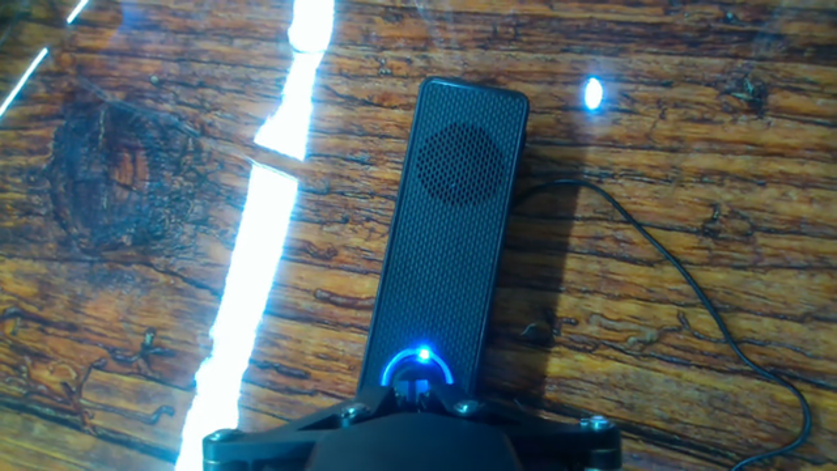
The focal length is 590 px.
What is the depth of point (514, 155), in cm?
30.0
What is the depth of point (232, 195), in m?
0.389
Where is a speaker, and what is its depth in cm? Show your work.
Location: (434, 300)
Edges: (389, 231), (500, 253)
Size in pixels = √((500 − 389)² + (253 − 231)²) = 113 px
Actual size ≈ 5.7 cm
Depth = focal length × actual size / size in pixels = 590 × 5.7 / 113 = 29.8 cm
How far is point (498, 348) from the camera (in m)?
0.347
